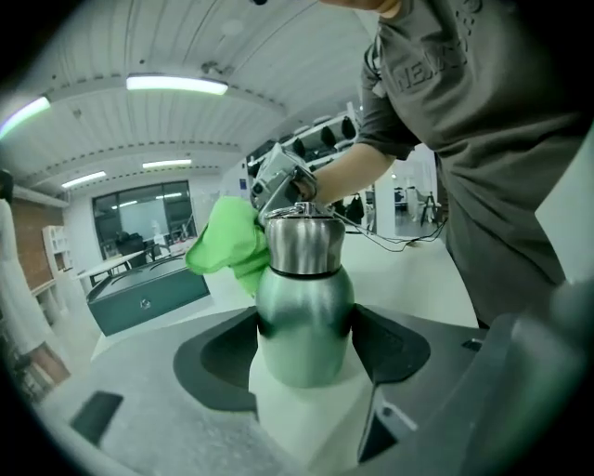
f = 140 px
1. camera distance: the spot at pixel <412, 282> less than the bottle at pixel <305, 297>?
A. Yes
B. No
B.
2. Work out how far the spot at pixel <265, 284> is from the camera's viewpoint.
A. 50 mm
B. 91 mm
B.
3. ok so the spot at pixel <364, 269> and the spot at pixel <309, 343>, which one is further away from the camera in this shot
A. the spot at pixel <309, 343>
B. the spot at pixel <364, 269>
B.
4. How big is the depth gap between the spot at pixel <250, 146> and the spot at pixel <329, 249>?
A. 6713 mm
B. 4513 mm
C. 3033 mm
C.
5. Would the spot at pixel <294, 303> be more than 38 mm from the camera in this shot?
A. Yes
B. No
A.
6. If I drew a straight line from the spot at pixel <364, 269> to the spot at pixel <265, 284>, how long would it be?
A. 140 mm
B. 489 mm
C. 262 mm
C.
